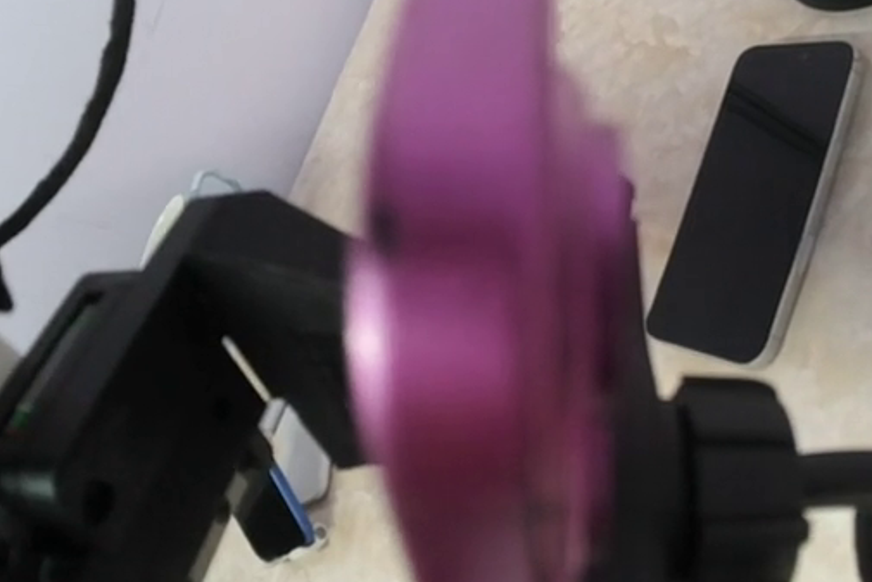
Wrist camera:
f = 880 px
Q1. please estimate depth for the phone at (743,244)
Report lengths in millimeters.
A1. Maybe 367 millimeters.

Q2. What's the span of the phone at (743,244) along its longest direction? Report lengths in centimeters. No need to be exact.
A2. It comes to about 14 centimeters.

